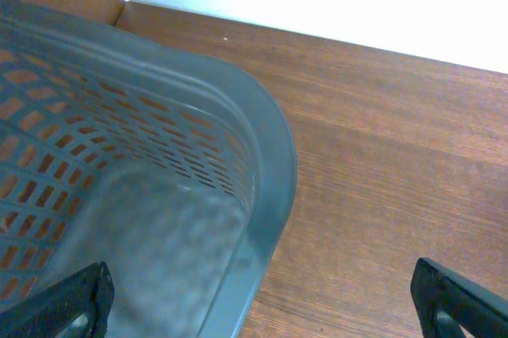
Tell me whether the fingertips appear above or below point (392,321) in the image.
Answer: Above.
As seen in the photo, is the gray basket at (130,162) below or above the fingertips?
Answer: Above.
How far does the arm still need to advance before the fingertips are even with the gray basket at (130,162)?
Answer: 12.3in.
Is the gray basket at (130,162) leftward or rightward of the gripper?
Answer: Left.
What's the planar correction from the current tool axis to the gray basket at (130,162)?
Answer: 7.3in to the left, 4.1in down.
